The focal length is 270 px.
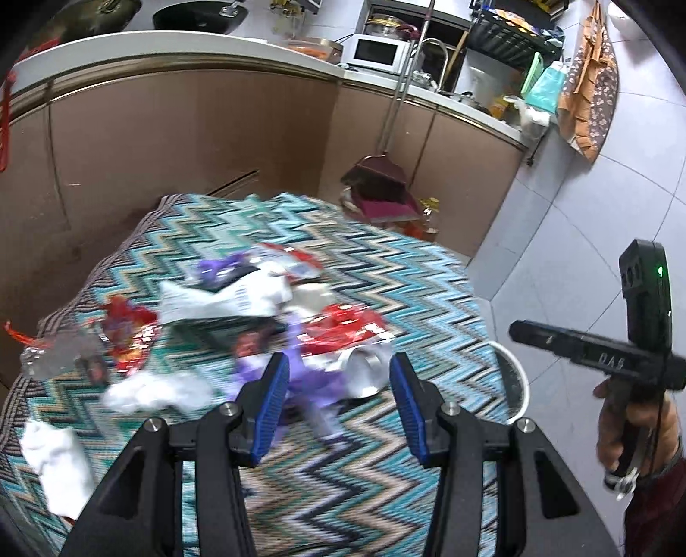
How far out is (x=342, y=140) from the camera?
115.8 centimetres

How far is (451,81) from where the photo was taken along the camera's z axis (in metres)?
1.201

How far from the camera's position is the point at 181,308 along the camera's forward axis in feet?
0.676

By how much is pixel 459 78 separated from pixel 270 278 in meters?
1.732

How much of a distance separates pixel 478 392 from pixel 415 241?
0.956 ft

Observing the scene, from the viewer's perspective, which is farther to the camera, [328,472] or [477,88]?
[477,88]

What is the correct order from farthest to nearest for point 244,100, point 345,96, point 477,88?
point 477,88, point 345,96, point 244,100

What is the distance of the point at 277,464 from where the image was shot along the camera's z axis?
169mm

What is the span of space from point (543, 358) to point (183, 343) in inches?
36.72

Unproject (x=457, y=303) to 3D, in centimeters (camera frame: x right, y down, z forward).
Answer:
(17.2, 3.6, 37.1)

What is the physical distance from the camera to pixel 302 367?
19.5 cm

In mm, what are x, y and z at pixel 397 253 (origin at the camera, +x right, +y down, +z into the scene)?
(89, -42, 429)

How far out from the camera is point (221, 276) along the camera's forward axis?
28.6cm

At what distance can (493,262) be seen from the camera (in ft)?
3.602

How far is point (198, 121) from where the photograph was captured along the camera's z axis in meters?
0.412

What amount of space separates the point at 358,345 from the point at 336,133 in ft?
3.890

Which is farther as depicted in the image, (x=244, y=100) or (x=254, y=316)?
(x=244, y=100)

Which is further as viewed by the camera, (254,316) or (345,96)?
(345,96)

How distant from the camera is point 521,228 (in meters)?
0.951

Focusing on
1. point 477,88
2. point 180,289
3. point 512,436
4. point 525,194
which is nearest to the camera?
point 512,436

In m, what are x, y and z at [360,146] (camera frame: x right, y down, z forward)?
(0.083, -0.630, 1.155)

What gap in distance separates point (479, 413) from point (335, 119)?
1271mm

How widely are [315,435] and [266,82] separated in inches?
30.14
